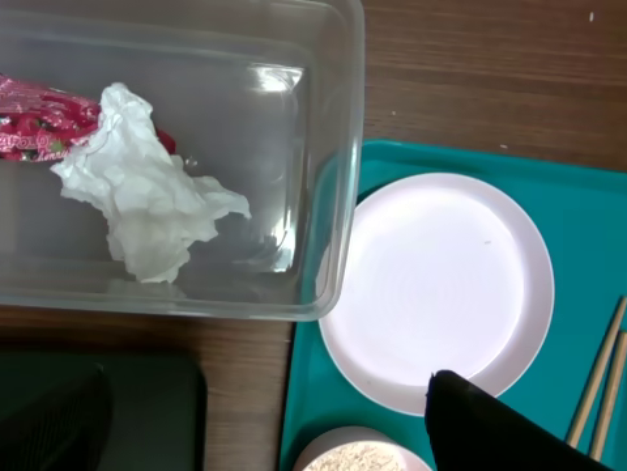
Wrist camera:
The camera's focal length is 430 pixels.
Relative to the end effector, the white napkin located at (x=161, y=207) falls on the left.
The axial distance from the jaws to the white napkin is 7.6 inches.
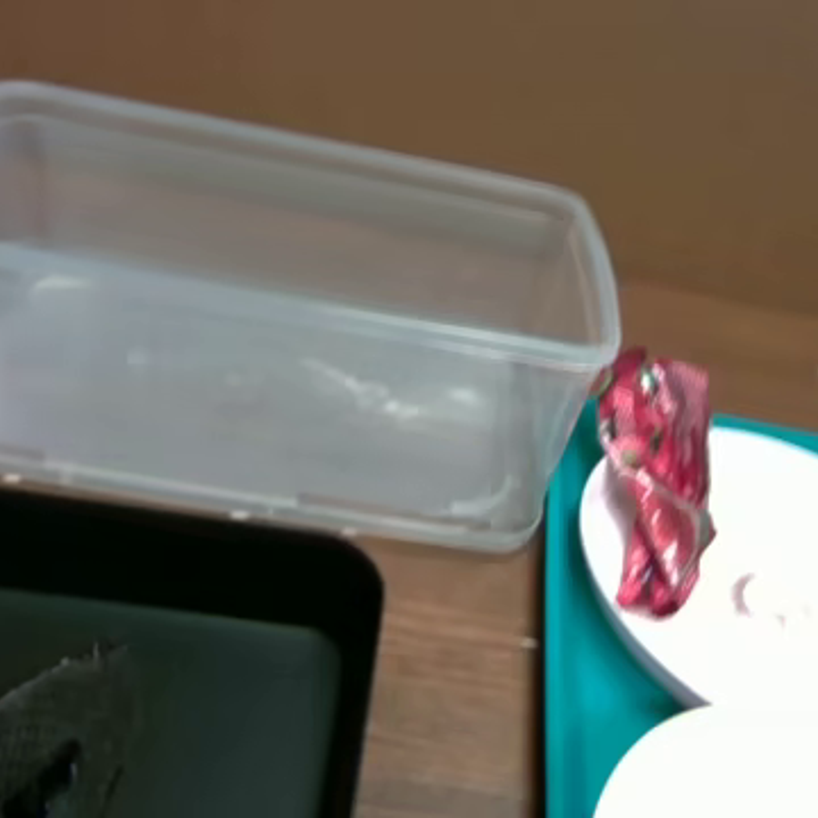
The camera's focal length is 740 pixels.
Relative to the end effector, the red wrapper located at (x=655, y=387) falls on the right.
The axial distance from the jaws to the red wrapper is 9.8 inches.
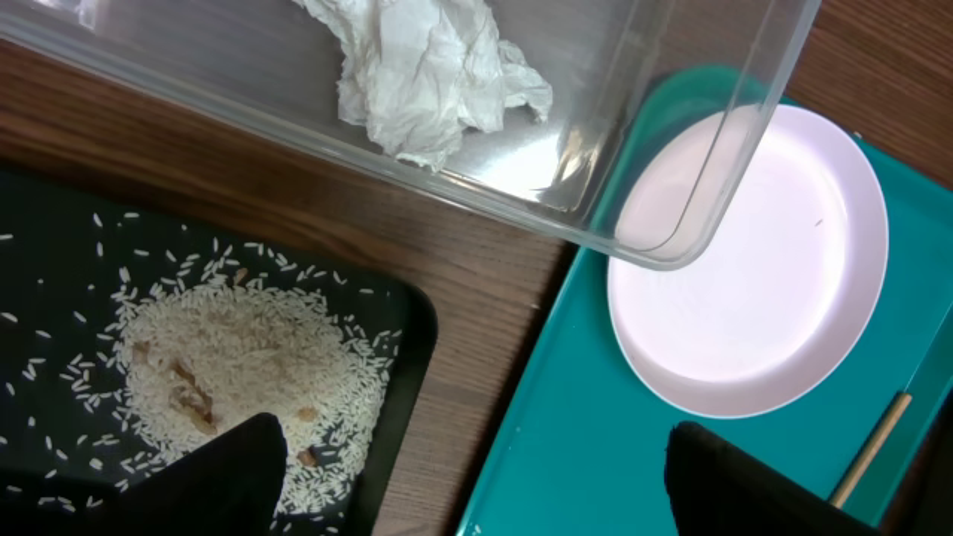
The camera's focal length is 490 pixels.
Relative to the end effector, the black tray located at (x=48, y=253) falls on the left.
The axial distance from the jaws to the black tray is 5.3 inches.
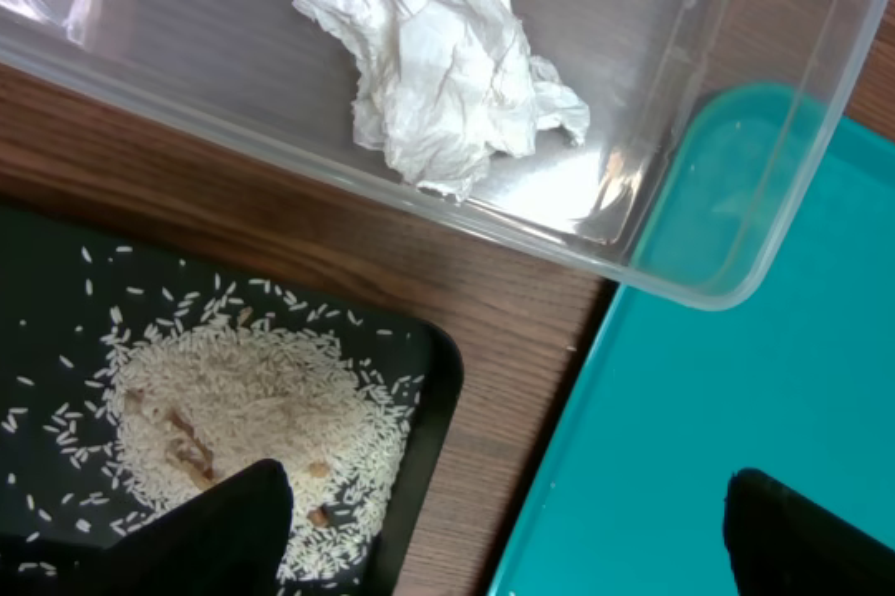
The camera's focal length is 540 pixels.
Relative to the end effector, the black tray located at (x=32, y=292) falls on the left.
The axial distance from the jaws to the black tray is 5.3 inches.
